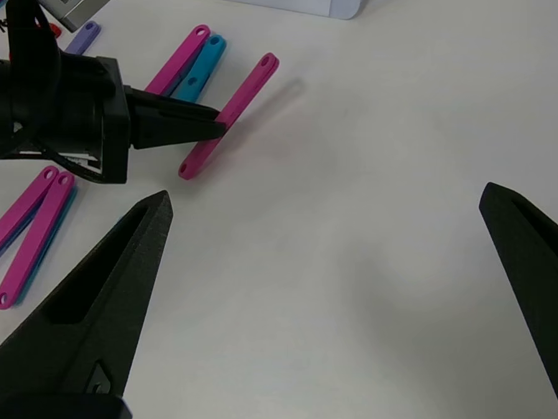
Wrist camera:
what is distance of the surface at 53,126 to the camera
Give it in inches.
around 10.0 inches
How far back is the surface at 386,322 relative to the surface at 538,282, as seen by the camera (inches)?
around 7.0 inches
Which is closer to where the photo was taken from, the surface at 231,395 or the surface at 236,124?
the surface at 231,395
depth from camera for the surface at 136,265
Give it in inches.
around 3.8 inches
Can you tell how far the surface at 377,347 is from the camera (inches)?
around 10.3 inches
